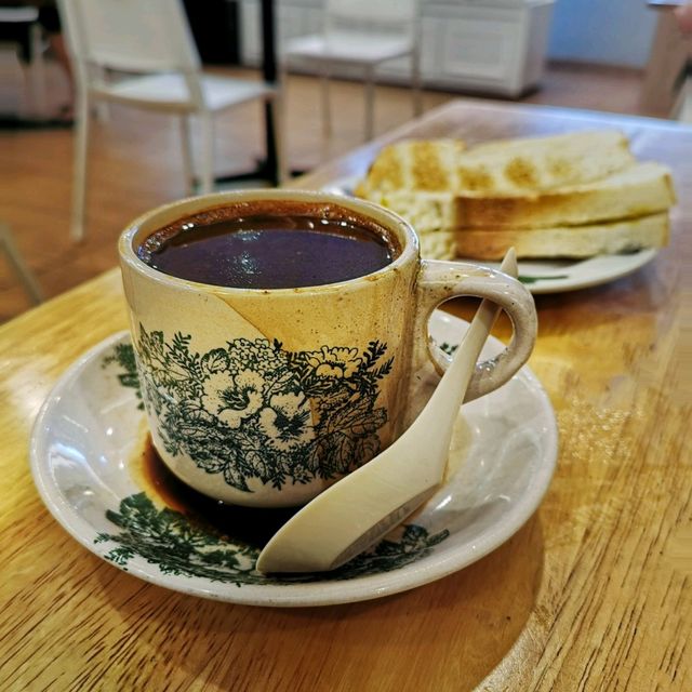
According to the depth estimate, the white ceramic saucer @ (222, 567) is 27.5cm from the camera.
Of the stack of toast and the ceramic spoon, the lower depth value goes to the ceramic spoon.
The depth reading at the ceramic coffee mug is 27.4cm.
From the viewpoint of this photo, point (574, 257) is 44.0cm away.
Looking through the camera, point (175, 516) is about 29.3cm away.
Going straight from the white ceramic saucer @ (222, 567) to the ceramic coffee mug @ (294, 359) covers 5.8cm.
